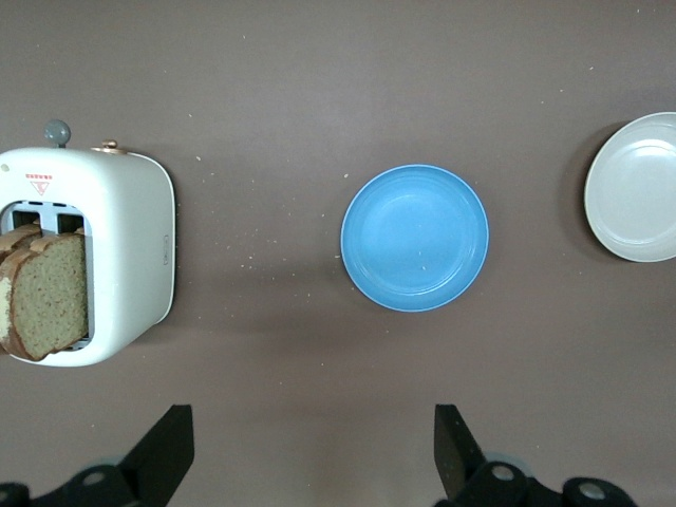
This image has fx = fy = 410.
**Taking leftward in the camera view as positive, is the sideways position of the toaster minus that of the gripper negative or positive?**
Positive.

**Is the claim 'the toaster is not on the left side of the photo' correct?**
No.

